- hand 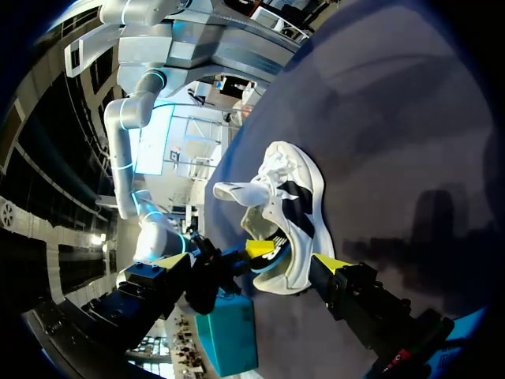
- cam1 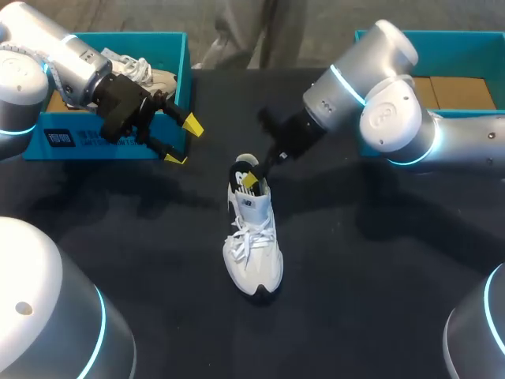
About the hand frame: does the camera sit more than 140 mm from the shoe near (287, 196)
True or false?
True.

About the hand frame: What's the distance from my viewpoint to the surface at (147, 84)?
460 mm.

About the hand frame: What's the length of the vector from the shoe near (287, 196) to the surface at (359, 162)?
Close to 125 mm.

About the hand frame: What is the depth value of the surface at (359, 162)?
The depth is 206 mm.

